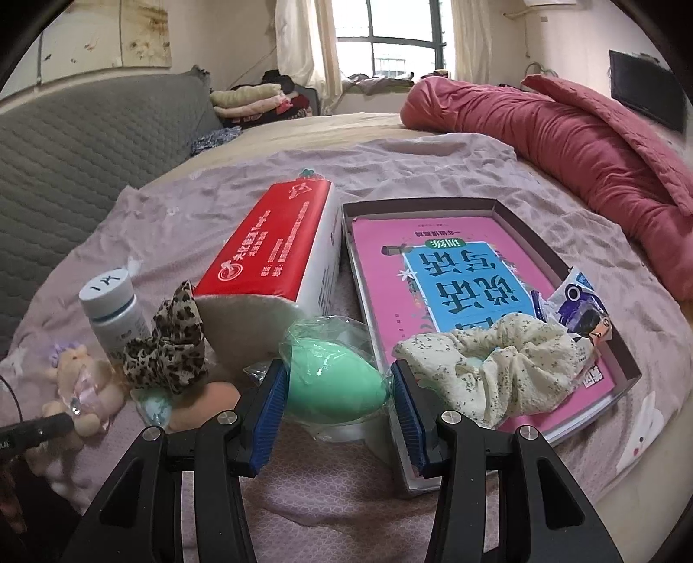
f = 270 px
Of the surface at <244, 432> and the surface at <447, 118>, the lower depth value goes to the surface at <244, 432>.
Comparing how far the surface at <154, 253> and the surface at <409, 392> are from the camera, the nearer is the surface at <409, 392>.
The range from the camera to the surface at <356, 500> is 12.1 cm.
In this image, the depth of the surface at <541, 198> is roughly 34.7 cm.
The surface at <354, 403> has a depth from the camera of 10.4 cm.
